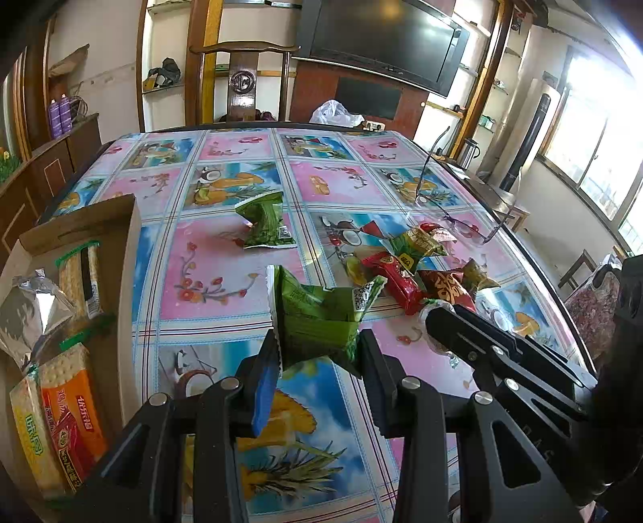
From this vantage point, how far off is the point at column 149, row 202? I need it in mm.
252

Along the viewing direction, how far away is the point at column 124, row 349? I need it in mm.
116

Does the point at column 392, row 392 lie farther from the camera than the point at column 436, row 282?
Nope

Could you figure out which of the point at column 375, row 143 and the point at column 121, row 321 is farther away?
point at column 375, row 143

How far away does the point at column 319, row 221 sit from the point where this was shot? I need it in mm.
272

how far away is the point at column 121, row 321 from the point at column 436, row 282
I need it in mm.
255

